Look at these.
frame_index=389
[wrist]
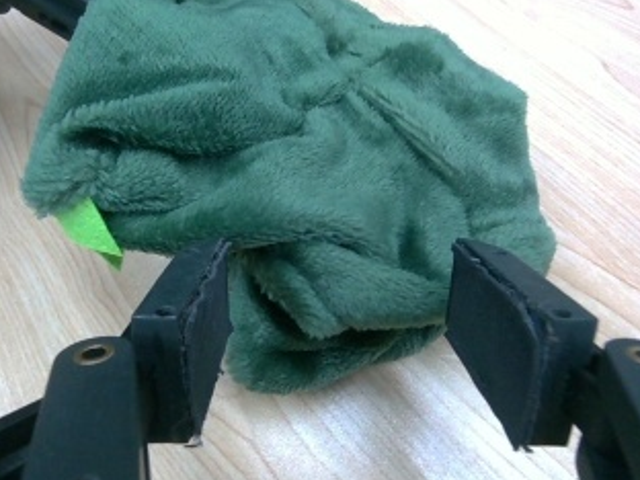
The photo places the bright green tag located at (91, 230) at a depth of 4.3 inches.
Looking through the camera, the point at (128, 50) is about 4.7 inches away.
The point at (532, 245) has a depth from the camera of 5.0 inches.
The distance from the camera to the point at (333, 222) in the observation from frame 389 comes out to 4.2 inches.
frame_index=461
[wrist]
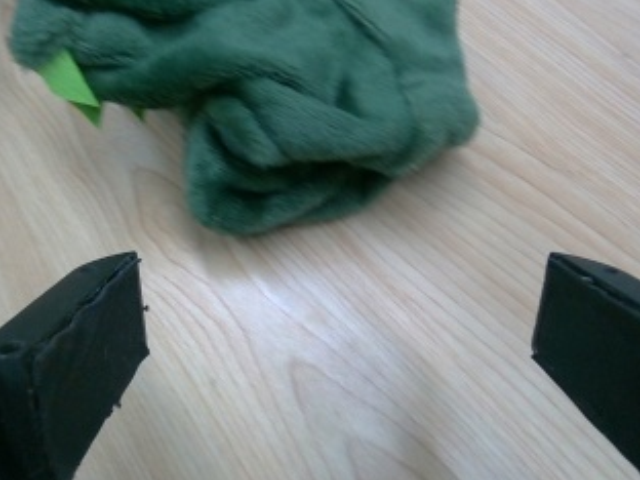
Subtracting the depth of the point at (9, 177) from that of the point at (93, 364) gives -3.9 inches.
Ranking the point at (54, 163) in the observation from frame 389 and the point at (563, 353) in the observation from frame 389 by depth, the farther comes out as the point at (54, 163) in the observation from frame 389.
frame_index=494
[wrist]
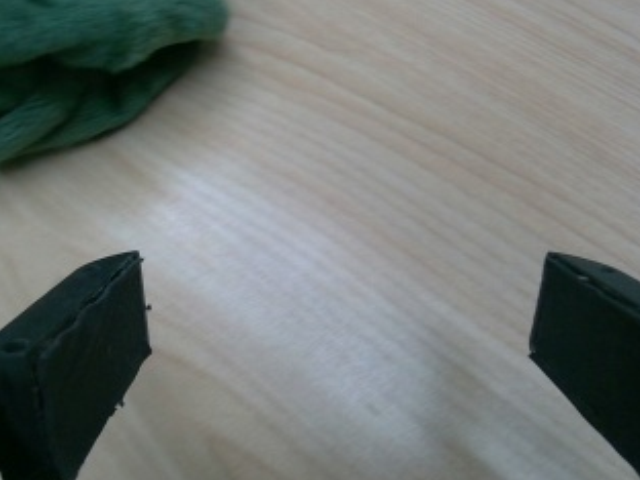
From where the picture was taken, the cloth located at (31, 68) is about 5.0 inches away.
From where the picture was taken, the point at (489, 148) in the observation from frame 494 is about 6.3 inches away.
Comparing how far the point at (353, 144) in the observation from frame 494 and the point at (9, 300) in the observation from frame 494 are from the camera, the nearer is the point at (9, 300) in the observation from frame 494.
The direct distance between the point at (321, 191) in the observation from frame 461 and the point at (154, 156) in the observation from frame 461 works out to 3.0 inches.
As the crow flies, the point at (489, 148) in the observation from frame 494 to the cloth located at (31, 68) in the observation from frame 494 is 5.9 inches.
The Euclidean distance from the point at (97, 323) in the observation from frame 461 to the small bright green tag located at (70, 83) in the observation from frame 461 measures 3.4 inches.
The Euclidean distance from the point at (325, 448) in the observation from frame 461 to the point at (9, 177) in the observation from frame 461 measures 6.1 inches.
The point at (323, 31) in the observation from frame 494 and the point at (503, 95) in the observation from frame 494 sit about 3.0 inches from each other.
